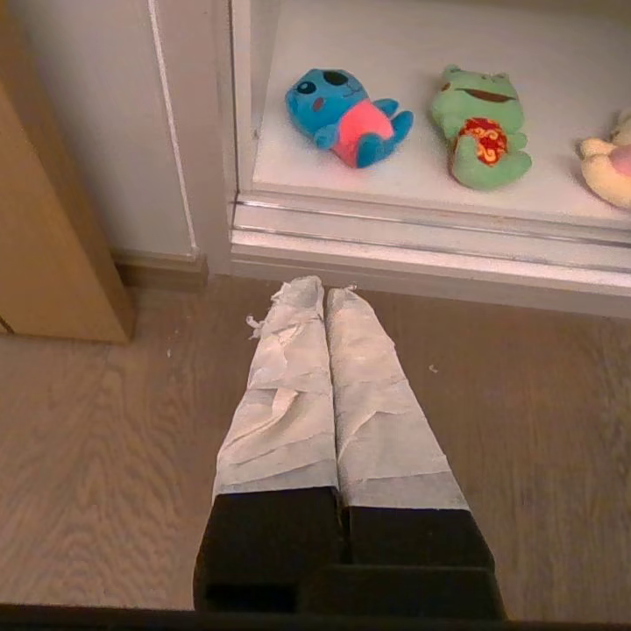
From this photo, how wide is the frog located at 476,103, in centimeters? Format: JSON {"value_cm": 11.4}
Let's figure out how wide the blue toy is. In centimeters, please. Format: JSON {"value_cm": 10.3}
